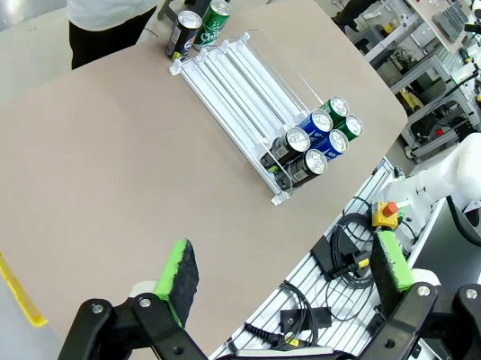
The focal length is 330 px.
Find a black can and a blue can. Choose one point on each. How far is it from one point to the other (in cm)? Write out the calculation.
Black can: at (310, 165), depth: about 60.2 cm
Blue can: at (334, 144), depth: about 63.3 cm
Difference in the image plane: about 6.7 cm
Depth difference = 63.3 - 60.2 = 3.1 cm
Total distance = sqrt(difference in the image plane^2 + depth difference^2) = sqrt(6.7^2 + 3.1^2) = 7.4 cm
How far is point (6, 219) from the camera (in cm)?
41.7
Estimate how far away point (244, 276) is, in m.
0.58
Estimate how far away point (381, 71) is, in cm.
294.5
